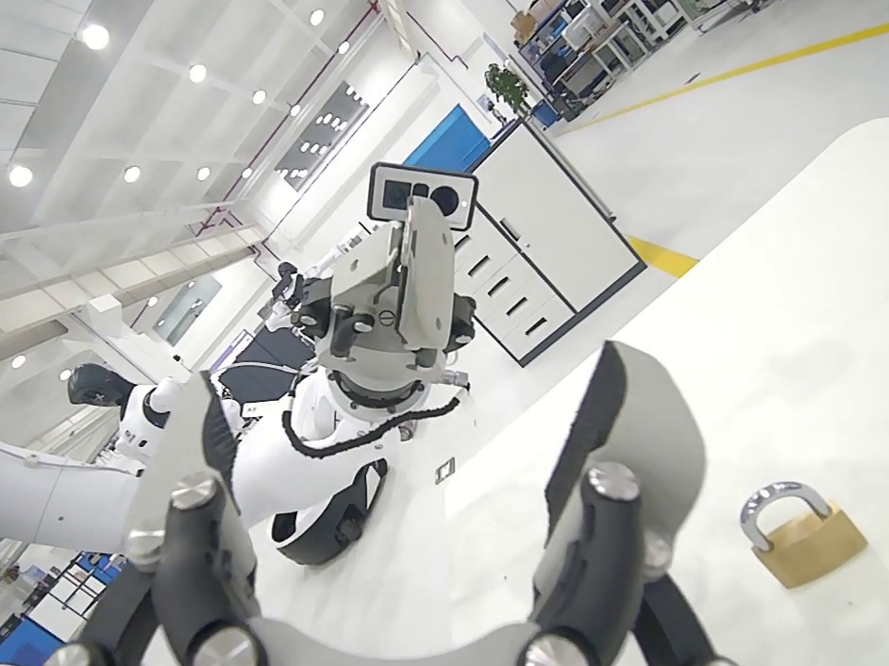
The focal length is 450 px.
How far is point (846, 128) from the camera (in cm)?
162.7
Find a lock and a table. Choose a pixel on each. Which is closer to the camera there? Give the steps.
Lock: pixel (812, 544), depth ≈ 20.5 cm
Table: pixel (851, 280), depth ≈ 31.0 cm
Depths: 20.5 < 31.0
Answer: lock
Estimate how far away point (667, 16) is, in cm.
458.0
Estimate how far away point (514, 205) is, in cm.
195.6
